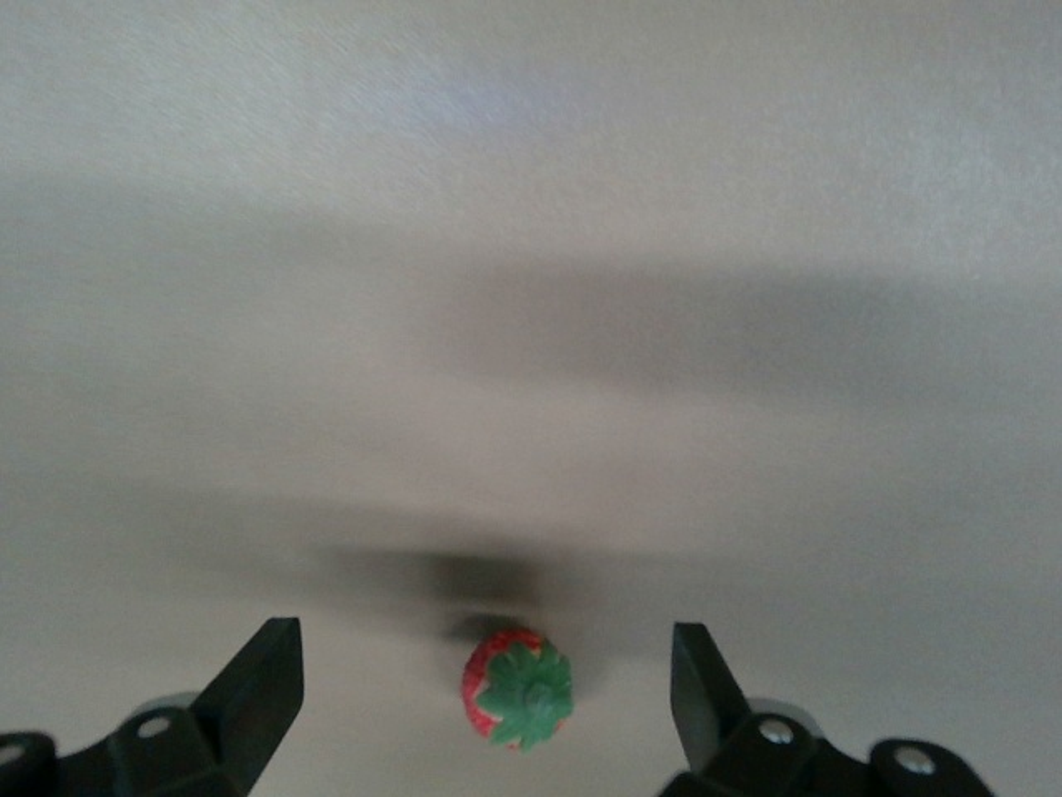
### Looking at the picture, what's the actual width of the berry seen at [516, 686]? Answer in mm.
about 31 mm

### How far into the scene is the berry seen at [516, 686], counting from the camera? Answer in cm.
about 17.4 cm

